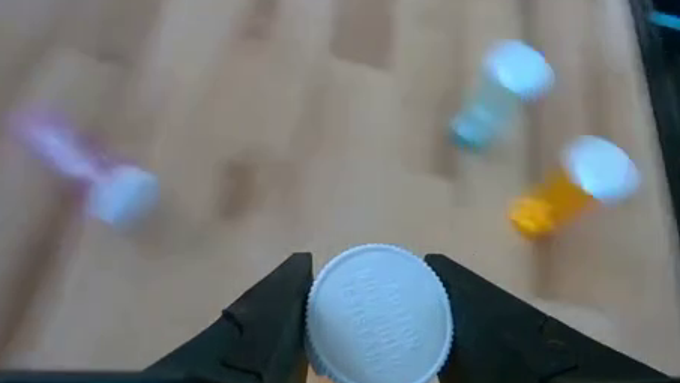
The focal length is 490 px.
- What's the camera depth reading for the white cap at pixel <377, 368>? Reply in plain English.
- Relative to the camera, the white cap at pixel <377, 368> sits at a depth of 3.0 inches.
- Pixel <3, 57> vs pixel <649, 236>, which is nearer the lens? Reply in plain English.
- Of pixel <3, 57> and pixel <649, 236>, the shallower in depth is pixel <3, 57>.
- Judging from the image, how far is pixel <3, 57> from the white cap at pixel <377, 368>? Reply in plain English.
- Measured point to point, pixel <3, 57> and the white cap at pixel <377, 368> are 10.3 inches apart.
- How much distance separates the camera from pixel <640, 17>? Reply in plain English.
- Pixel <640, 17> is at a depth of 14.9 inches.
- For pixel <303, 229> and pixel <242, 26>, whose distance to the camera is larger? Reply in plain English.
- Of pixel <303, 229> and pixel <242, 26>, the one with the larger depth is pixel <242, 26>.
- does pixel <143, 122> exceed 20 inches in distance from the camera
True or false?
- false
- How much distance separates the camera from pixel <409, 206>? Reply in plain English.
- The estimated depth of pixel <409, 206> from the camera is 10.2 inches.
